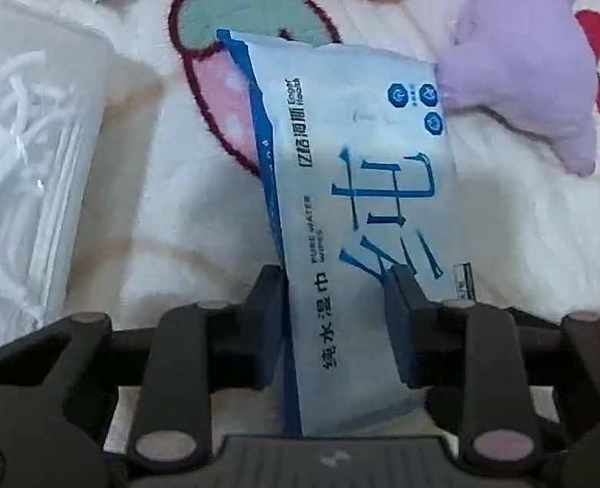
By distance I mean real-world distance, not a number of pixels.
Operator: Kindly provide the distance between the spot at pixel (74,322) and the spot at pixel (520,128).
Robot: From the spot at pixel (74,322) to the spot at pixel (520,128) it is 7.3 inches.
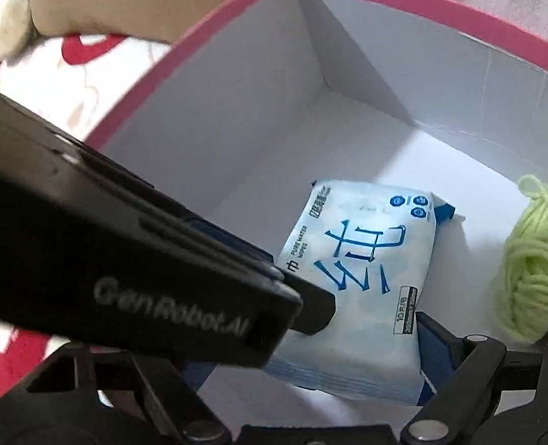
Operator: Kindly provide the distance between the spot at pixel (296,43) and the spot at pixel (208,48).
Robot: From the spot at pixel (296,43) to the spot at pixel (208,48) it is 2.6 inches.
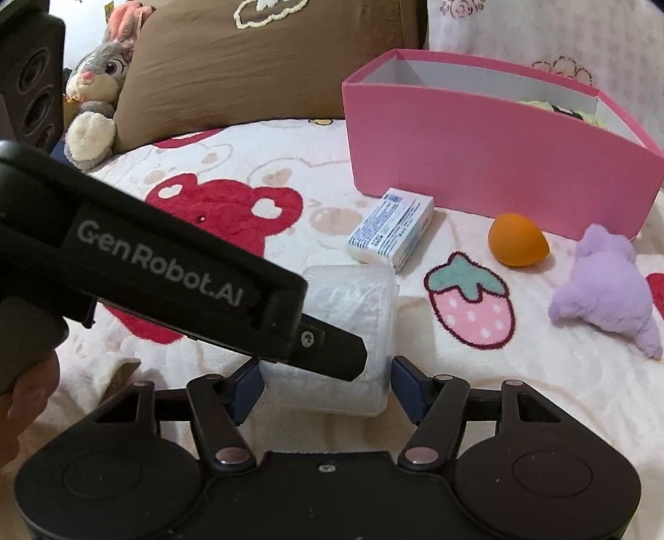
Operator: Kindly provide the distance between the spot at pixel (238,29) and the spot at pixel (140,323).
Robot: From the spot at pixel (238,29) to the spot at pixel (140,323) it is 17.9 inches.
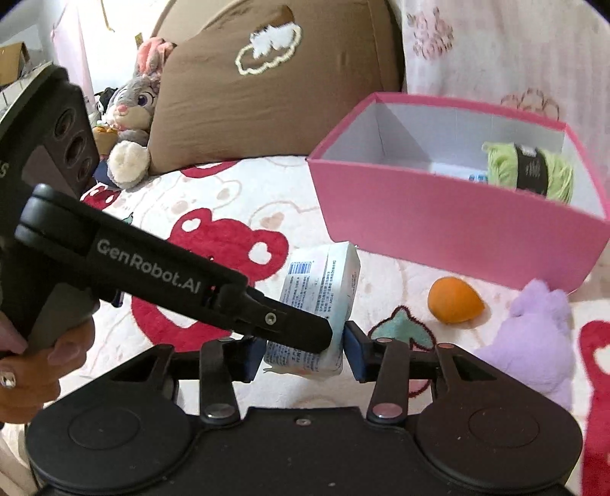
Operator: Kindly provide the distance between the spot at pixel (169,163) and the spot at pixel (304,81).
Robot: From the spot at pixel (169,163) to the spot at pixel (304,81) it is 15.9 inches.
